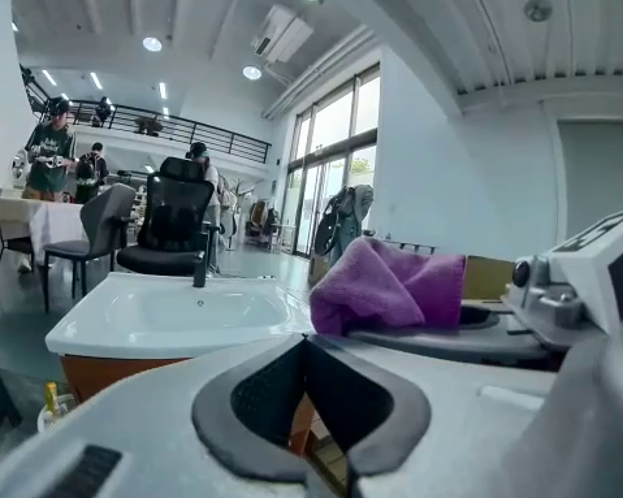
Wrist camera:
How far would I have to move to get from pixel <384, 98> to pixel <327, 233> in a straight line? Measure in m. 2.66m
How far back from pixel <377, 355> is pixel <141, 268> along the optical axis? Measure in m. 0.74m
Give the depth of pixel <384, 98> relative to the camera. Measure in m. 2.64m
